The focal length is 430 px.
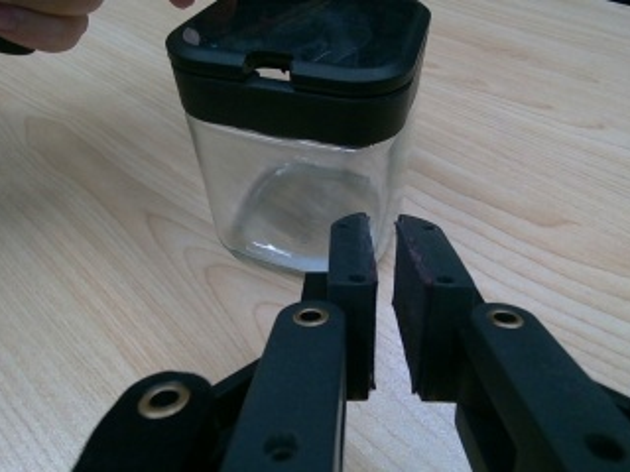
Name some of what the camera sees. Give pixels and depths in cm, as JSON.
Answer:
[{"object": "jar", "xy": [298, 118], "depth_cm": 12.1}]

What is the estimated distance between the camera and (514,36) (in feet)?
1.096

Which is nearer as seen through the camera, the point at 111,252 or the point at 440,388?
the point at 440,388

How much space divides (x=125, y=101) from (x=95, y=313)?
16.2 cm

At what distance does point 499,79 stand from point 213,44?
0.232 metres

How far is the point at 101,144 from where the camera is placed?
0.798 feet

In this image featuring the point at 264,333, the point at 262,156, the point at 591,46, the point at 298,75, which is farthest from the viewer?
the point at 591,46

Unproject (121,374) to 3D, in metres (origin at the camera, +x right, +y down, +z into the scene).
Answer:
(-0.065, 0.047, 0.149)

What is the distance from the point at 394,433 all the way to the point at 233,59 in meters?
0.120

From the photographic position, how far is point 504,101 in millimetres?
267

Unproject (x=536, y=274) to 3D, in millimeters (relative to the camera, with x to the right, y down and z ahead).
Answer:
(92, 16, 171)

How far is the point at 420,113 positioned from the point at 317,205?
0.145m

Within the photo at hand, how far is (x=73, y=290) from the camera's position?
0.175 metres

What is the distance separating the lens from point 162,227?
7.76 inches

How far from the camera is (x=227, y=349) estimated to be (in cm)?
15.4

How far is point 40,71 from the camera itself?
0.997 ft

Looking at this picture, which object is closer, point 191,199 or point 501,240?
point 501,240

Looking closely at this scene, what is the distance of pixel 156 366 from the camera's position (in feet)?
0.494
